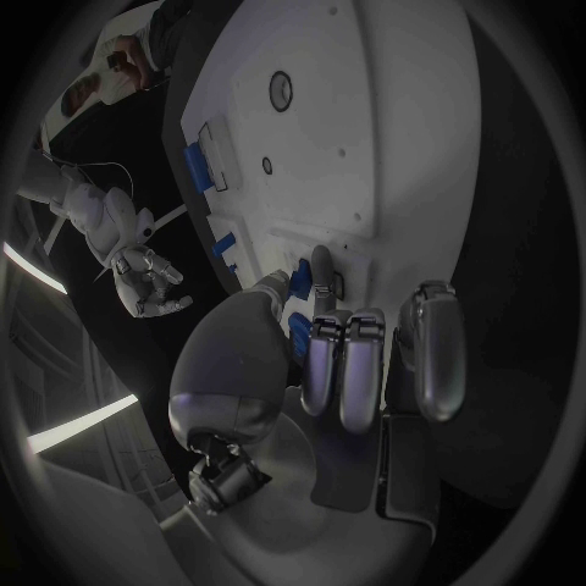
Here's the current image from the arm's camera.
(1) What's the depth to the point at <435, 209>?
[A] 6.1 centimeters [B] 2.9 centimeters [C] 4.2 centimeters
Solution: A
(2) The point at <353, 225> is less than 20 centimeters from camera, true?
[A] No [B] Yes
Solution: B
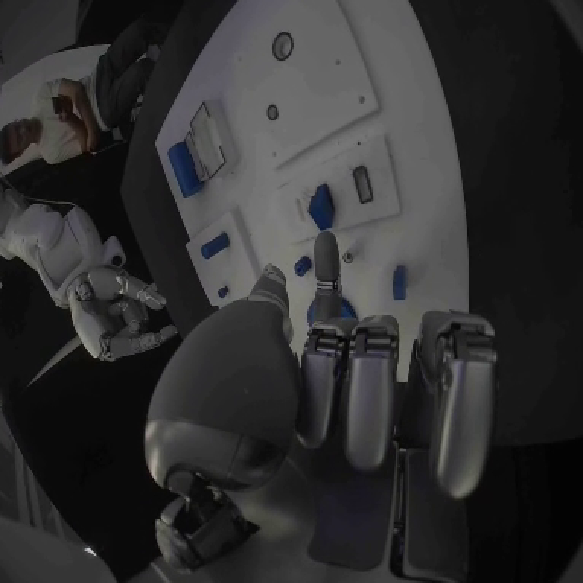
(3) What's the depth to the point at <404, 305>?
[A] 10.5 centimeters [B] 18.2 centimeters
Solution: B
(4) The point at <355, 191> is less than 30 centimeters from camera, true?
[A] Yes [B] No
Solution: A
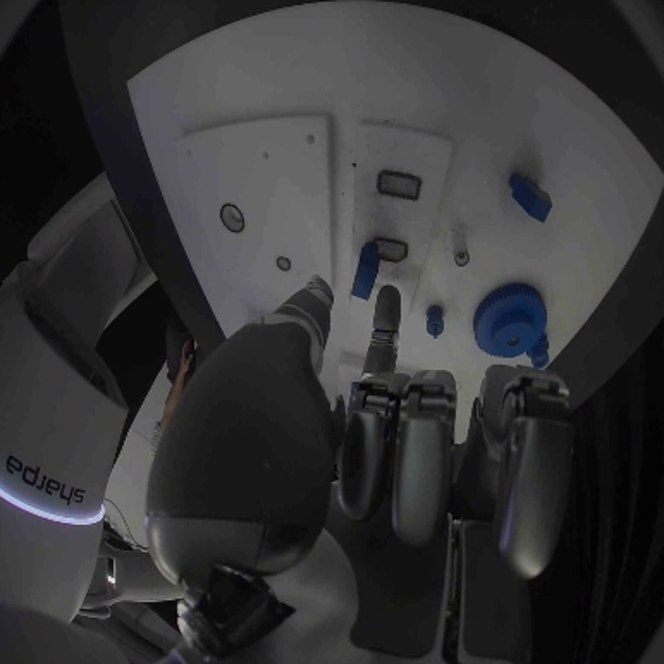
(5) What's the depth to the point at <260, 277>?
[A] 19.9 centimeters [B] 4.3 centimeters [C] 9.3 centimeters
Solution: A
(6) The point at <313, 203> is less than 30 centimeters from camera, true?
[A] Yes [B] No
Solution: A
